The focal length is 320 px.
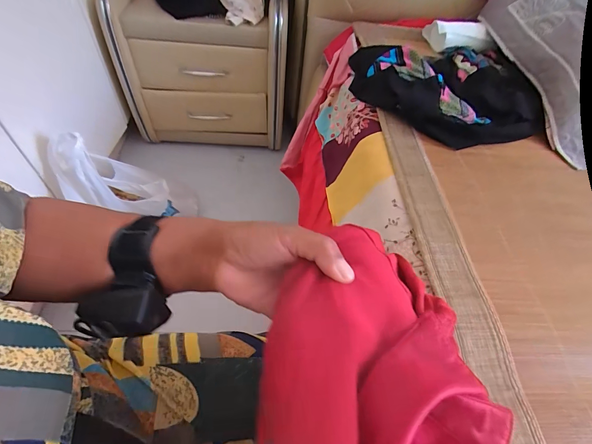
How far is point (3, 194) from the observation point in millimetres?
250

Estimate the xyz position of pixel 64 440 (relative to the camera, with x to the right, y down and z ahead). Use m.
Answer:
(-0.145, 0.137, 0.200)

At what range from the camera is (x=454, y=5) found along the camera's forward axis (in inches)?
33.81

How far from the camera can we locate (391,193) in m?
0.459

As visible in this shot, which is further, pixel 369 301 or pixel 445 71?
pixel 445 71

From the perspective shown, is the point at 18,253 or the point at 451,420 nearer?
the point at 451,420

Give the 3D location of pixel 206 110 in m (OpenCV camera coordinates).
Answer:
(-0.278, -0.348, 0.995)

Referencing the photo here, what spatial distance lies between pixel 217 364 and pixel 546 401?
32.9 cm

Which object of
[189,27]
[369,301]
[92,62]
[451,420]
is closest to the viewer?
[451,420]

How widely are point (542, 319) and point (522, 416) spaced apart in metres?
0.121

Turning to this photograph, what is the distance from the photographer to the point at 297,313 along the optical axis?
0.195 metres

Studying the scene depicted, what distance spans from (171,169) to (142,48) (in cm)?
46.4

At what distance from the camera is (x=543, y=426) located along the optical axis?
0.976 feet

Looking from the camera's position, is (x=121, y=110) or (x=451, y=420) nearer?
(x=451, y=420)

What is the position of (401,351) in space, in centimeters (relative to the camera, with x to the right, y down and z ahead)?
(6.6, 8.1, 19.9)

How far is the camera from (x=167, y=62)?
0.856 meters

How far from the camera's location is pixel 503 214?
473 mm

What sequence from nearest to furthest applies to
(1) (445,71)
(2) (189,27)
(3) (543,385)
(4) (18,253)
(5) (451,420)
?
(5) (451,420) < (4) (18,253) < (3) (543,385) < (1) (445,71) < (2) (189,27)

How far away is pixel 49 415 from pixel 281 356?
0.144 m

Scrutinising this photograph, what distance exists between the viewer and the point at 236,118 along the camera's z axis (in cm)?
102.4

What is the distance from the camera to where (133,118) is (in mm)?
1064

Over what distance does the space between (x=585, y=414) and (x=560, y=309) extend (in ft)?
0.371

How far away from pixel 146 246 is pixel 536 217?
52.6cm
